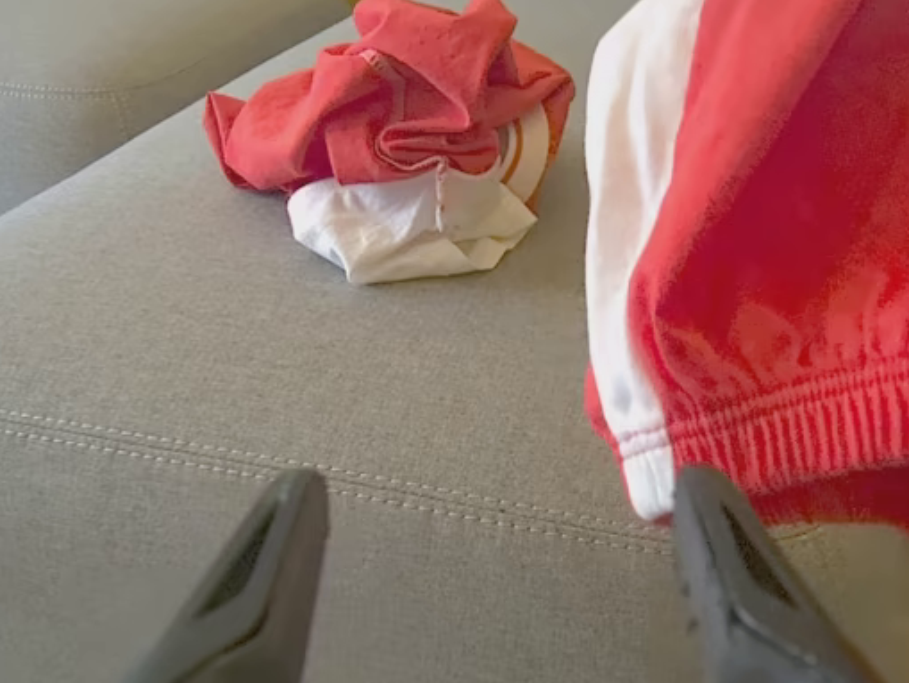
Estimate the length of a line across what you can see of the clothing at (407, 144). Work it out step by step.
Real size ≈ 15.2 cm
Edges: (291, 218), (545, 59)
Size in the image = √((545 - 291)² + (218 - 59)²) = 300 px
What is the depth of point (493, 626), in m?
0.369
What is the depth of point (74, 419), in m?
0.400
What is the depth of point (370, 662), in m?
0.394
